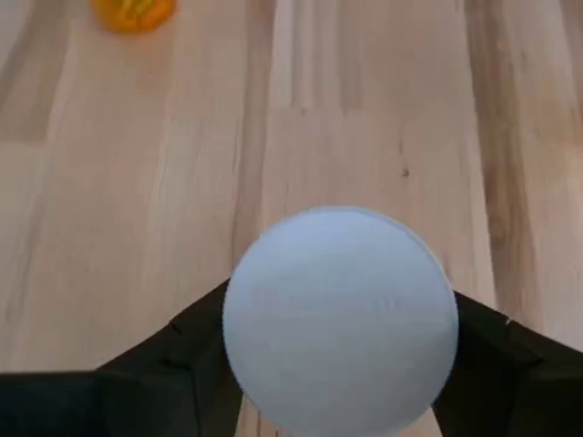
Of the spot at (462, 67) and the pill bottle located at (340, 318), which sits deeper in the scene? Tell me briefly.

The spot at (462, 67), it's more distant.

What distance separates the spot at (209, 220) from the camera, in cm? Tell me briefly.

The camera is 15.4 cm from the spot at (209, 220).

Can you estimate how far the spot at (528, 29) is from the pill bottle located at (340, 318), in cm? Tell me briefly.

approx 17.7 cm

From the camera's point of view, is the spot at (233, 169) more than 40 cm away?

no

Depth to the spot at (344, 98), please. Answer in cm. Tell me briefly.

Somewhere near 16.8 cm.

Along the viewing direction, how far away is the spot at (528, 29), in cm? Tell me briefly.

Depth: 17.6 cm.

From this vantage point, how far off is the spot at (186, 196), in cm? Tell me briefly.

Roughly 15.8 cm.

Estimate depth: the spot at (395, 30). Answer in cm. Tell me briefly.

I'd estimate 17.8 cm.

